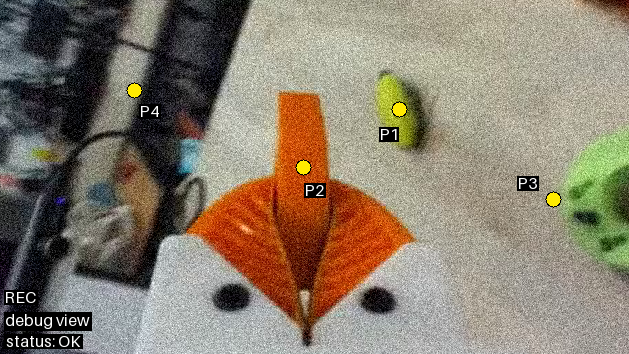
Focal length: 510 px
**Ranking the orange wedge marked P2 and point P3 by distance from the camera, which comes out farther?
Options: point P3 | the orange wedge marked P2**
point P3

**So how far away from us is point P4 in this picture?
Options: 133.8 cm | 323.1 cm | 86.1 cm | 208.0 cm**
208.0 cm

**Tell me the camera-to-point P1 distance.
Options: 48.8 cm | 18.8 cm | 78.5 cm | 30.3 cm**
48.8 cm

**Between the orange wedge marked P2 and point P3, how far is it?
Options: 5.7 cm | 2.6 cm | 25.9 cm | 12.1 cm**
25.9 cm

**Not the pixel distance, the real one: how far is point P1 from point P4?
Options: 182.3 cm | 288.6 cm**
182.3 cm

